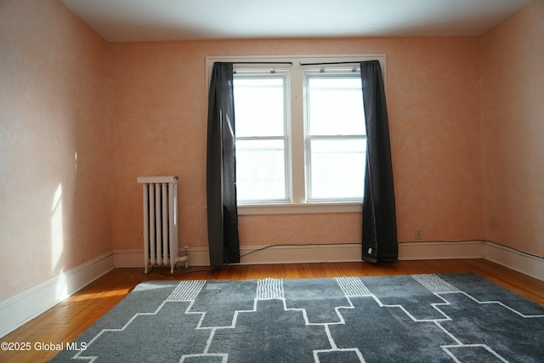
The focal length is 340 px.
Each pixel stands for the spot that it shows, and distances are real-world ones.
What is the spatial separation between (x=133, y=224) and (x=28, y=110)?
1.63 metres

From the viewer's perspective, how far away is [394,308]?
2.43 meters

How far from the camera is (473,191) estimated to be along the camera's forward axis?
3.83 meters

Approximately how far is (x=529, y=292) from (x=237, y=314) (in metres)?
2.35

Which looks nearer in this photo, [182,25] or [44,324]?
[44,324]

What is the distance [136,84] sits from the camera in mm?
3730

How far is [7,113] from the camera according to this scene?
2266mm

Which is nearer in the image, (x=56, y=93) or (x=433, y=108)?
(x=56, y=93)

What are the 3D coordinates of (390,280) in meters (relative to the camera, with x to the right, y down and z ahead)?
(1.07, 0.90, 3.06)

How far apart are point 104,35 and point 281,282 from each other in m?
3.12

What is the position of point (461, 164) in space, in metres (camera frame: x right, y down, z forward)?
(2.13, -0.19, 3.82)

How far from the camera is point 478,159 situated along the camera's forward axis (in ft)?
12.6

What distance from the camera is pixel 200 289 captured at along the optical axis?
2922 mm

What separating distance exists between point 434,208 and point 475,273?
32.0 inches

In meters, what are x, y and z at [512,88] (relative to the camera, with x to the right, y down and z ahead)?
(2.40, -0.92, 3.37)

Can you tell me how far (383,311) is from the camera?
2.37 metres

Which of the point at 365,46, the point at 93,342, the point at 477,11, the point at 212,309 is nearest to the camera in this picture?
the point at 93,342

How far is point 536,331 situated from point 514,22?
2871 mm

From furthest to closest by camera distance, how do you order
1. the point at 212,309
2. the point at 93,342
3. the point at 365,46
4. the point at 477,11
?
the point at 365,46
the point at 477,11
the point at 212,309
the point at 93,342

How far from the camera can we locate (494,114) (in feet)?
11.9

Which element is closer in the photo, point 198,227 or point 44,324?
point 44,324

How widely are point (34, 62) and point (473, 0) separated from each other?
3.68 m

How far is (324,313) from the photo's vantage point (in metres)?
2.35
